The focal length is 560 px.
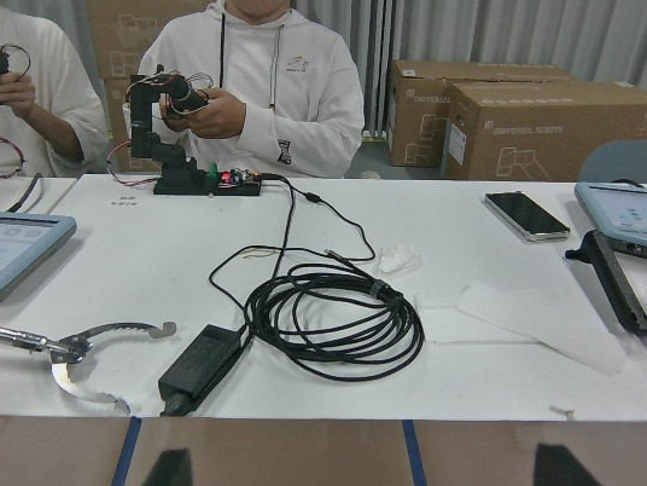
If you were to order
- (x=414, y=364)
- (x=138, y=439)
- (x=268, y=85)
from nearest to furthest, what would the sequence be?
(x=138, y=439) → (x=414, y=364) → (x=268, y=85)

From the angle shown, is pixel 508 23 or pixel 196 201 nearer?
pixel 196 201

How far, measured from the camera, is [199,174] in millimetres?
1066

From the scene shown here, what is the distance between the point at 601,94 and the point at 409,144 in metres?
0.928

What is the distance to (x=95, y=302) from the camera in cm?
75.1

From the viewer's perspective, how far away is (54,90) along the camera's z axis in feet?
4.484

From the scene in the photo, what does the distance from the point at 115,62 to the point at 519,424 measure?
265.9cm

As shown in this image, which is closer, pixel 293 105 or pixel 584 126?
pixel 293 105

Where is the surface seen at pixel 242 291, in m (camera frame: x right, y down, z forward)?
(-0.114, 0.069, 0.786)

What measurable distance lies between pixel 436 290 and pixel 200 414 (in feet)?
1.229

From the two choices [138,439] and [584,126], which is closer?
[138,439]

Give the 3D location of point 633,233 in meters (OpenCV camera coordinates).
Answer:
(0.486, -0.014, 0.884)

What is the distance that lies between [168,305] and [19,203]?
1.379ft

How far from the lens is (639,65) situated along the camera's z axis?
323.9cm

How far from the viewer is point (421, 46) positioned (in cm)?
312.0

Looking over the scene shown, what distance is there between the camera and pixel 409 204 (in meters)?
1.027

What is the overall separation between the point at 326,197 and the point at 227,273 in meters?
0.298

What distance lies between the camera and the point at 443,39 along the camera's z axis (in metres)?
3.107

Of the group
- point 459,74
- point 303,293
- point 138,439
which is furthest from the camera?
point 459,74

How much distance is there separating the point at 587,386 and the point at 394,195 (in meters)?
0.519

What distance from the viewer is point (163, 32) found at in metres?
1.352

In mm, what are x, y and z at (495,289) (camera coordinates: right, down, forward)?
(245, 66, 802)

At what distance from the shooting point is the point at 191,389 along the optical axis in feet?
1.914
